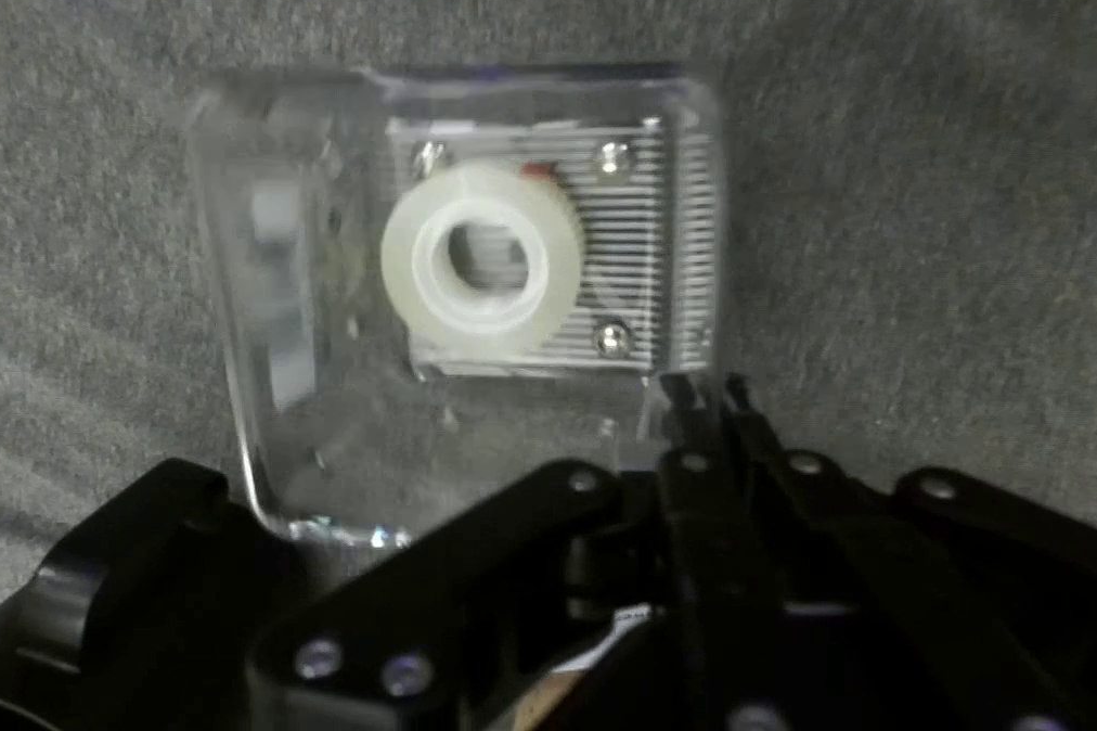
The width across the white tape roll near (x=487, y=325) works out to 0.061 m.
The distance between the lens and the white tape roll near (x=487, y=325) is 0.247 m.
